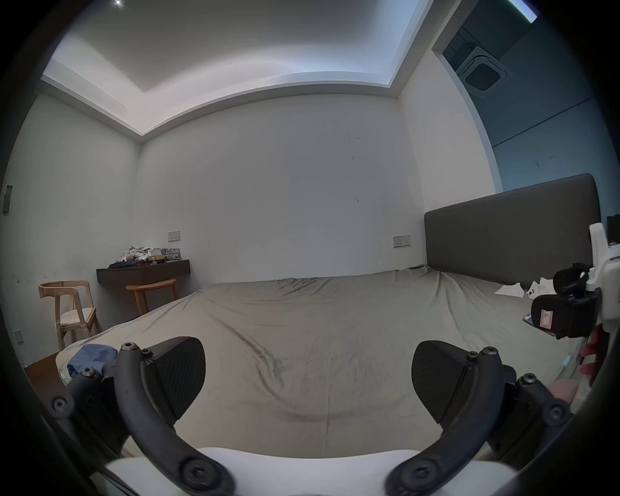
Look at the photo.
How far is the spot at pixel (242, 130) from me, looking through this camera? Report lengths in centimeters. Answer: 151.2 cm
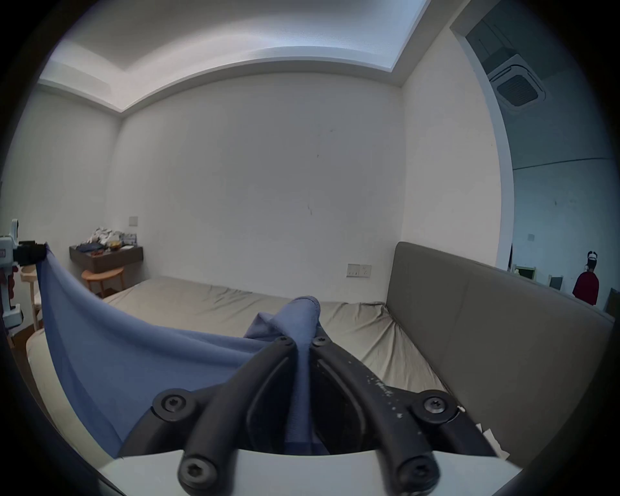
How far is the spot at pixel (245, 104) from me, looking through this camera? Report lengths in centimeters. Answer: 112.8 cm
